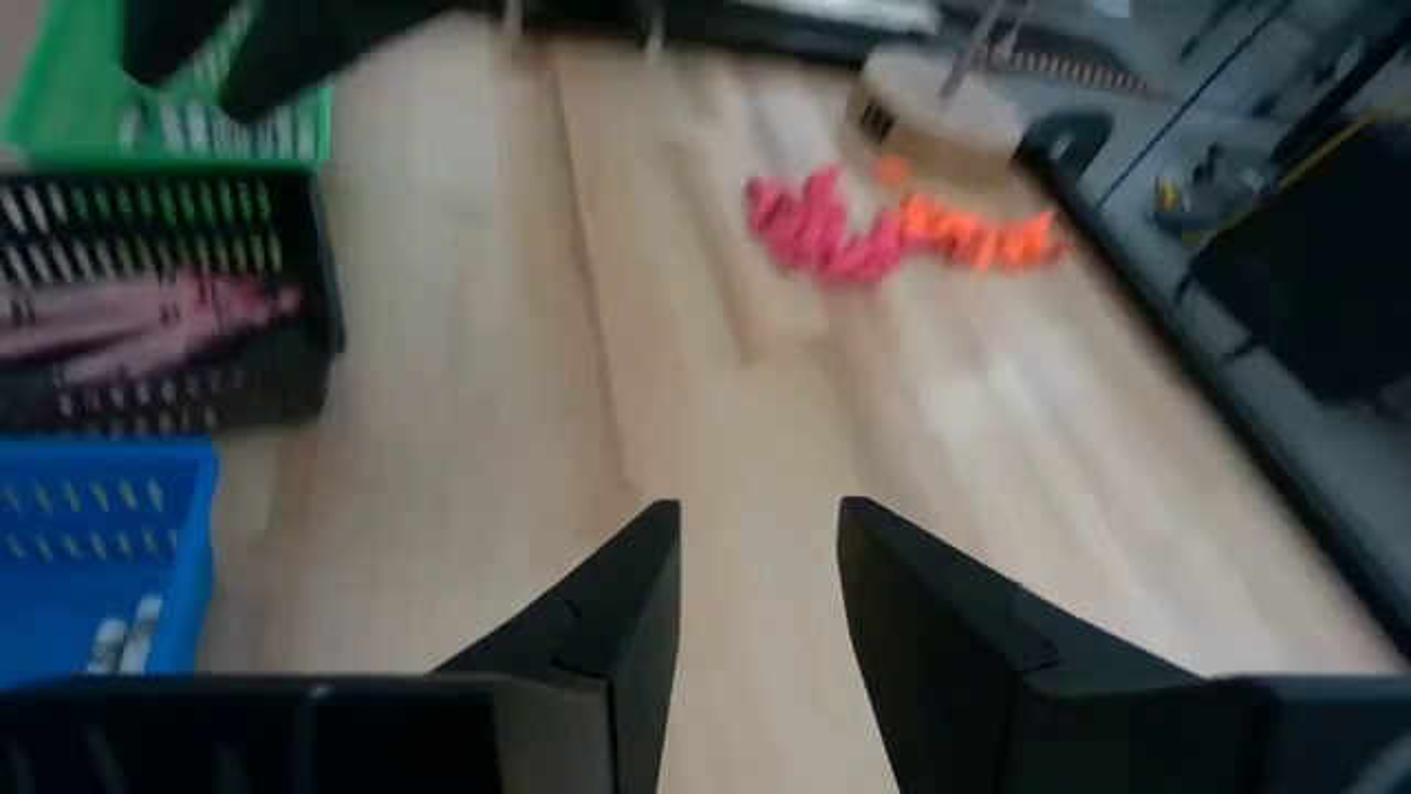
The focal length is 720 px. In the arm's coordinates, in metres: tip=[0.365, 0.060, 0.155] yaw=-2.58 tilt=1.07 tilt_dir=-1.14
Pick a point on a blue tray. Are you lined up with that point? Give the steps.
Blue tray: at (104, 503)
Spot straight below the gripper: (608, 778)
Gap right in the image ≈ -0.166 m
Gap up in the image ≈ 0.058 m
Image right, in the arm's axes = (cos(yaw), sin(yaw)) = (cos(-2.58), sin(-2.58)) = (-0.846, -0.533)
Image up, in the arm's axes = (-sin(yaw), cos(yaw)) = (0.533, -0.846)
Move = gap right × image right + gap up × image up = -0.166 × (-0.846, -0.533) + 0.058 × (0.533, -0.846) = (0.171, 0.039) m
Goal = tip + move = (0.365, 0.060) + (0.171, 0.039) = (0.536, 0.099) m
Distance to move = √(0.171² + 0.039²) = 0.175 m
Lined up (within 0.02 m)? 0.175 ≥ 0.02, so no
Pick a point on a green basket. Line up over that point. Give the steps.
Green basket: at (71, 129)
Spot straight below the gripper: (608, 778)
Gap right in the image ≈ -0.262 m
Gap up in the image ≈ 0.233 m
Image right, in the arm's axes = (cos(yaw), sin(yaw)) = (cos(-2.58), sin(-2.58)) = (-0.846, -0.533)
Image up, in the arm's axes = (-sin(yaw), cos(yaw)) = (0.533, -0.846)
Move = gap right × image right + gap up × image up = -0.262 × (-0.846, -0.533) + 0.233 × (0.533, -0.846) = (0.346, -0.057) m
Goal = tip + move = (0.365, 0.060) + (0.346, -0.057) = (0.711, 0.003) m
Distance to move = √(0.346² + (-0.057)²) = 0.351 m
Lined up before moving (within 0.02 m)? 0.351 ≥ 0.02, so no
